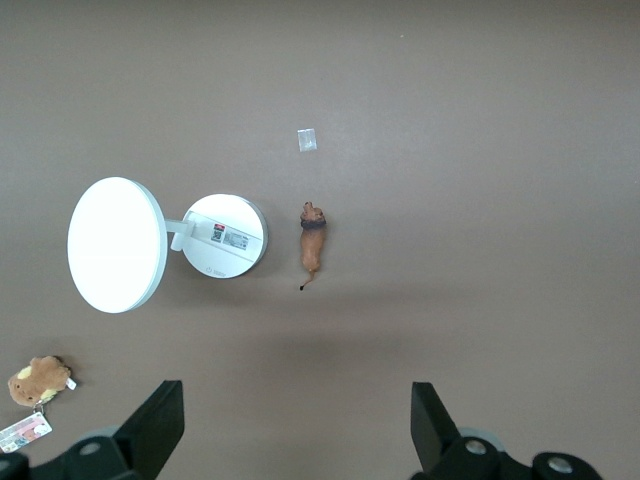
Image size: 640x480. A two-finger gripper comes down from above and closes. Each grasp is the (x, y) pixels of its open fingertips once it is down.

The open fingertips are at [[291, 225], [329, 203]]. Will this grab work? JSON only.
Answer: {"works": true}

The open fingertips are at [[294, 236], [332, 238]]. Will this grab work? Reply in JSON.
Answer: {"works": true}

